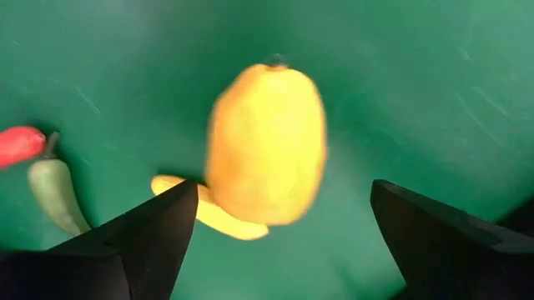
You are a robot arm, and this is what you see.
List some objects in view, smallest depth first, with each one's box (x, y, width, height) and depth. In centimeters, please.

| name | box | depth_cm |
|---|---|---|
| yellow papaya | [205, 64, 122, 161] | 10.5 |
| red chili pepper | [0, 126, 46, 43] | 12.3 |
| green chili pepper | [28, 132, 62, 103] | 13.1 |

